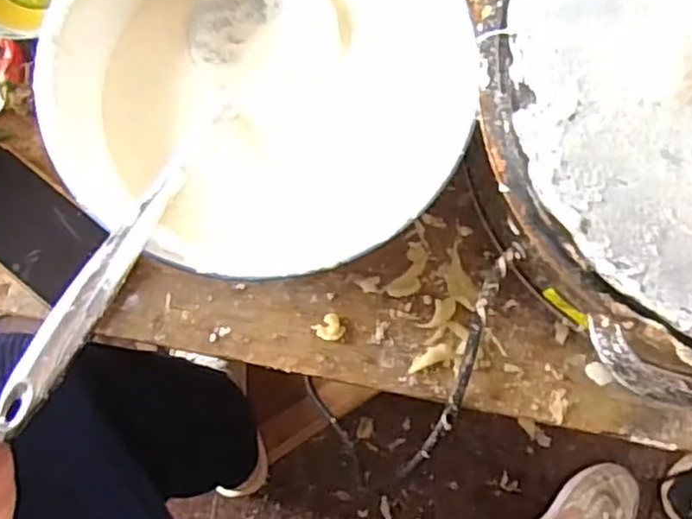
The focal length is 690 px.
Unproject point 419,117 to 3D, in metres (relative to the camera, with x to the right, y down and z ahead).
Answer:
(0.052, -0.102, 0.491)

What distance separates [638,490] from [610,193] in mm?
671

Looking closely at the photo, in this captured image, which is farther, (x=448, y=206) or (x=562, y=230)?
(x=448, y=206)

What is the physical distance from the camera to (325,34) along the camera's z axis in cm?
54.0

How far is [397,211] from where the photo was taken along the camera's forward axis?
45.4 centimetres

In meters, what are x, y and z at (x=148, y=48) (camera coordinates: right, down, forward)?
(-0.151, -0.161, 0.521)

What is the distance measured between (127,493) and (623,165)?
377 millimetres

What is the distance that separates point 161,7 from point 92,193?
0.160 metres

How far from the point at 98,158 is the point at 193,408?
279mm

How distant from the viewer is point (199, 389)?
0.674 meters

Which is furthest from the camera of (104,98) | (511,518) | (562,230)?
(511,518)

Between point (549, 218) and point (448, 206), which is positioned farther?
point (448, 206)

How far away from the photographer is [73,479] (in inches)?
16.98

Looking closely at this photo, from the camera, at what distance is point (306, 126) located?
528mm

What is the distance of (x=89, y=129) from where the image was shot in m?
0.497

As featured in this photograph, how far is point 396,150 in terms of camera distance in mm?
484

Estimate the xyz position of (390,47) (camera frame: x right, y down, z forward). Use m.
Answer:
(0.034, -0.162, 0.522)

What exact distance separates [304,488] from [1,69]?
650mm

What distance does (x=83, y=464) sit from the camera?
43.7 cm

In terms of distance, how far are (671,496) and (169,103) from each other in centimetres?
82.5

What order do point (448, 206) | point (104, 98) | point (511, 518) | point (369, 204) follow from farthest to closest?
1. point (511, 518)
2. point (448, 206)
3. point (104, 98)
4. point (369, 204)

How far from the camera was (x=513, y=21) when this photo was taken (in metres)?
0.431

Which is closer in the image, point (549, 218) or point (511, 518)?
point (549, 218)
